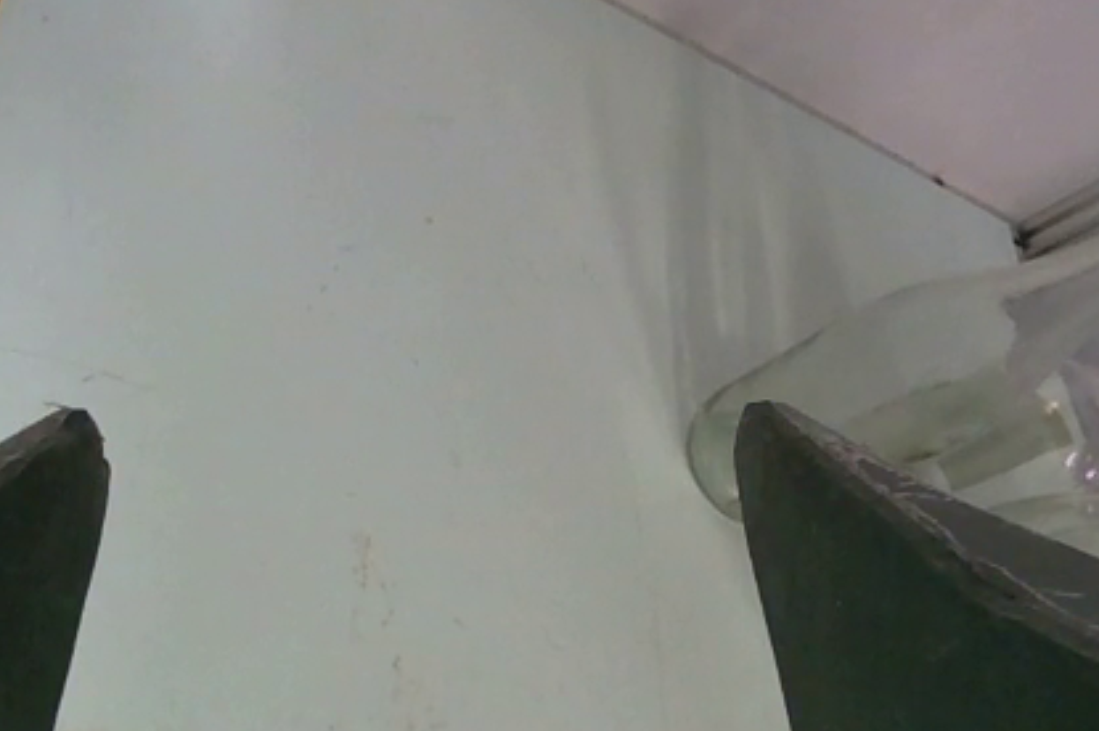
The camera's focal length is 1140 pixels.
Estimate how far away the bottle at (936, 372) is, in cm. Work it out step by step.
True size ≈ 7.8 cm
Opposite edges: (900, 292), (968, 441)
Apparent size = √((968 - 900)² + (441 - 292)²) = 164 px
Distance from the camera = focal length · true size / apparent size = 1140 · 7.8 / 164 = 54.2 cm
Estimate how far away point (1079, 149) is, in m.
0.94
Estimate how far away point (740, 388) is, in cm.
63.2
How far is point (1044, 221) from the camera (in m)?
1.02
